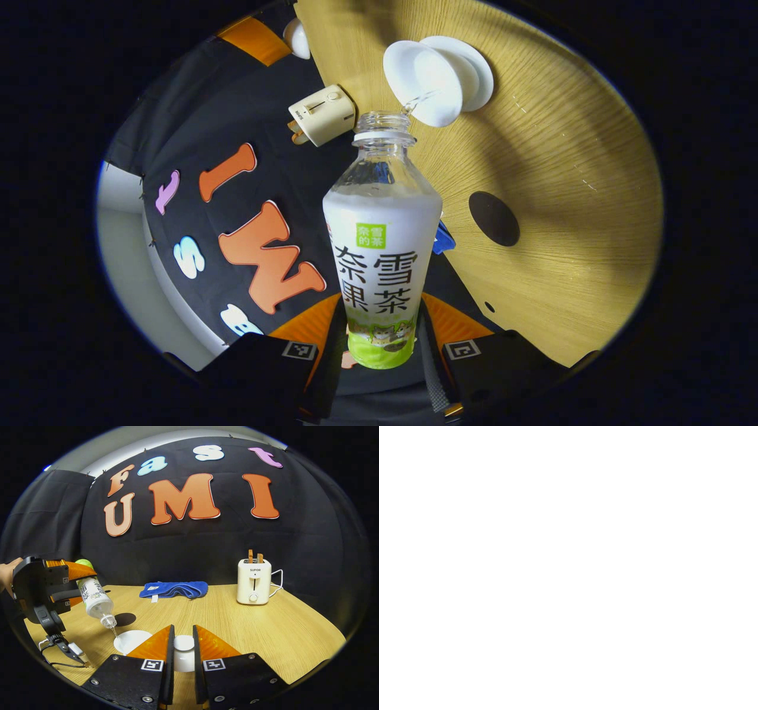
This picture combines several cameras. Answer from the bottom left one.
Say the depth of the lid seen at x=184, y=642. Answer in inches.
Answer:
4.1 inches
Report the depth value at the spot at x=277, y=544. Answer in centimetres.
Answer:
49.6 centimetres
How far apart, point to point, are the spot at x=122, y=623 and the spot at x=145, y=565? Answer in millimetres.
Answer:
441 millimetres
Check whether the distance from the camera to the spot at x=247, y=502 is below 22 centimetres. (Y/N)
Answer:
N
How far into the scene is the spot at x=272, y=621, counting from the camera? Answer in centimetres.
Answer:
27.2 centimetres
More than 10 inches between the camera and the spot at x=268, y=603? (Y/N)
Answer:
Y
